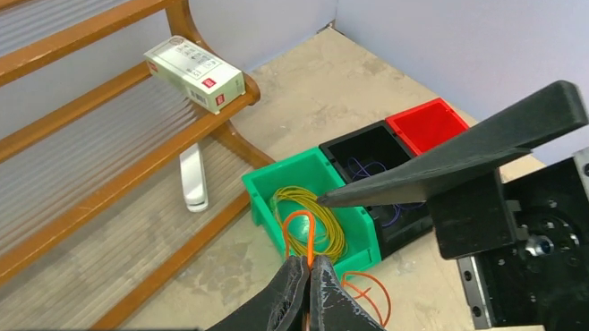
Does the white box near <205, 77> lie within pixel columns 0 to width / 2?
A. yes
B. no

A

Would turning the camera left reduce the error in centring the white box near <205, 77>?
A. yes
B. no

A

